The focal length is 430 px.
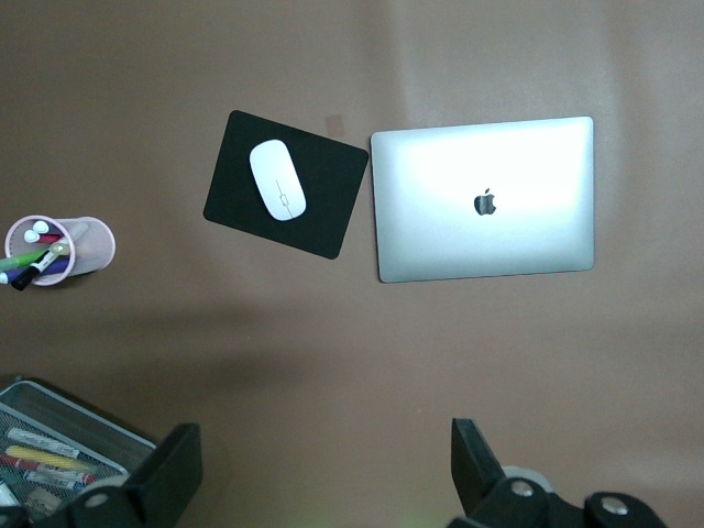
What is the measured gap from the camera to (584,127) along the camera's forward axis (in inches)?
22.42

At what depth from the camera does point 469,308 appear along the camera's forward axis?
615 millimetres

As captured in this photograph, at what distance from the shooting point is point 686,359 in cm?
60.9

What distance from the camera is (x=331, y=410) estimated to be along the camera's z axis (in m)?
0.647

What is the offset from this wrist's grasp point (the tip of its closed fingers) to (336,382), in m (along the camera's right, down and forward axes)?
(-0.019, 0.108, 0.476)

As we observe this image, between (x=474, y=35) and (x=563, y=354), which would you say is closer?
(x=474, y=35)

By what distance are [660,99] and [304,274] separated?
0.539 meters

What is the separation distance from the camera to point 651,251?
0.591 m

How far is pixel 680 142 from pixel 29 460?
1.025 meters

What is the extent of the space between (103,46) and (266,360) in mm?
502

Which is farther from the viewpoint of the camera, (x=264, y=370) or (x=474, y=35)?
(x=264, y=370)

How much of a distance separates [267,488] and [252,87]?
605 mm

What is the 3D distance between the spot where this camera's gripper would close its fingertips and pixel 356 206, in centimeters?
46.5

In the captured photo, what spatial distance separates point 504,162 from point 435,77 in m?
0.149

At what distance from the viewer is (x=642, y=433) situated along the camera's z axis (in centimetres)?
62.7

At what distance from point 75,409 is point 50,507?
0.152 m

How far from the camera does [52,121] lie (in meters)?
0.609

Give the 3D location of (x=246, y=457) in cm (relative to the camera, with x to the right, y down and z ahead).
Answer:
(-17.0, 29.5, 66.4)

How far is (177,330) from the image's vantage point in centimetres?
64.2

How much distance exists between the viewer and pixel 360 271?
616mm

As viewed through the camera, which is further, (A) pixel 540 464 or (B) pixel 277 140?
(A) pixel 540 464

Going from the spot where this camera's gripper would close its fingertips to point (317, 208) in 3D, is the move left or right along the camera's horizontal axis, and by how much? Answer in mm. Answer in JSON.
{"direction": "left", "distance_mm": 44}

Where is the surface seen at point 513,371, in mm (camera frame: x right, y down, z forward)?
(232, 151, 624)

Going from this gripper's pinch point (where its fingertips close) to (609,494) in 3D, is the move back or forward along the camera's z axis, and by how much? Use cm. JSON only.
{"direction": "back", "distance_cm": 6.4}

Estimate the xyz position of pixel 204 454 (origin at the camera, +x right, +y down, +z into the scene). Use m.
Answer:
(-0.238, 0.293, 0.667)
